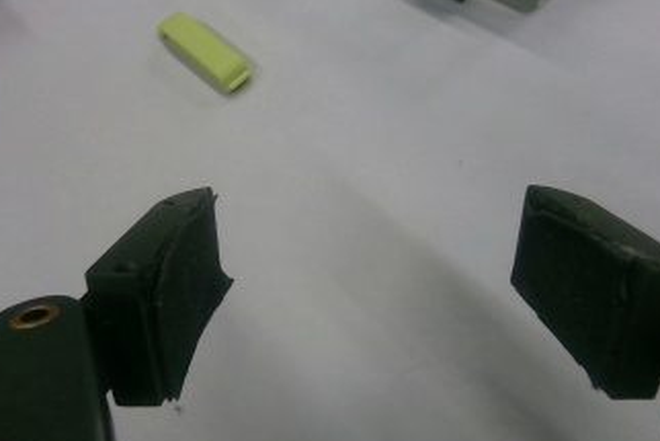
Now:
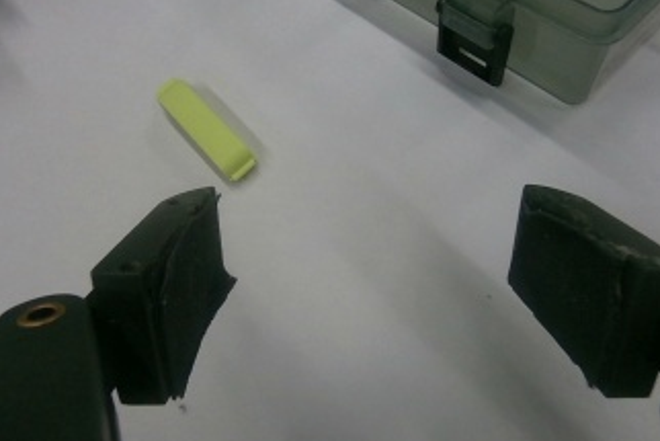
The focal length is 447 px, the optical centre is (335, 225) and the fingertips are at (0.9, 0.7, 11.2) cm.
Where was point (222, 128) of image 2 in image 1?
[219, 45]
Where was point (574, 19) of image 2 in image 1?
out of view
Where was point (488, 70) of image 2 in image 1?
out of view
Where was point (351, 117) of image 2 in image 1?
[336, 37]
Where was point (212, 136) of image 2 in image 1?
[209, 52]
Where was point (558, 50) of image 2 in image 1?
out of view
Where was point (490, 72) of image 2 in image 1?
out of view
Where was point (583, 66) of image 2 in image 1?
out of view
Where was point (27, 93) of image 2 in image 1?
[30, 38]
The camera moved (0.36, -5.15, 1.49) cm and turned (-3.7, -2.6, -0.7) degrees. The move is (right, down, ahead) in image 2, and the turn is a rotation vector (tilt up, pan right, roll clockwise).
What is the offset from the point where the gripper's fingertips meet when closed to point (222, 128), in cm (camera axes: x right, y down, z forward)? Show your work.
Same point in image 1: (219, 45)
Lens distortion: small
With the camera's turn undone = (219, 45) rotated by (3.7, 2.6, 0.7) degrees = (240, 11)
Disparity in y = 11 - 128 = -117 px
Pixels from centre = 11 - 225 = -214 px
Depth = (focal length * move down - pixels from centre * move ahead) / disparity = (447 * (-5.15) - (-214) * 1.49) / (-117) = (-2302.05 - (-318.86)) / (-117) = -1983.19 / (-117) = 17.0 cm
Right of the camera = (x - centre x) * depth / focal length = (222 - 335) * 17.0 / 447 = -4.3 cm
Down from the camera = (y - centre y) * depth / focal length = (128 - 225) * 17.0 / 447 = -3.7 cm
From the fingertips = (right, down, depth) - fingertips = (-4.3, -3.7, 17.0) - (0.9, 0.7, 11.2) = (-5.2, -4.4, 5.8) cm
Is that point where the fingertips would close? no
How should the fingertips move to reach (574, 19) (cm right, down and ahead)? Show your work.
Same point in image 1: out of view, so can't triangulate
Estimated depth ~ 11.8 cm
Right of the camera = (x - centre x) * depth / focal length = (574 - 335) * 11.8 / 447 = 6.3 cm
Down from the camera = (y - centre y) * depth / focal length = (19 - 225) * 11.8 / 447 = -5.4 cm
From the fingertips = (right, down, depth) - fingertips = (6.3, -5.4, 11.8) - (0.9, 0.7, 11.2) = (5.4, -6.1, 0.6) cm
Is that point where the fingertips would close? no
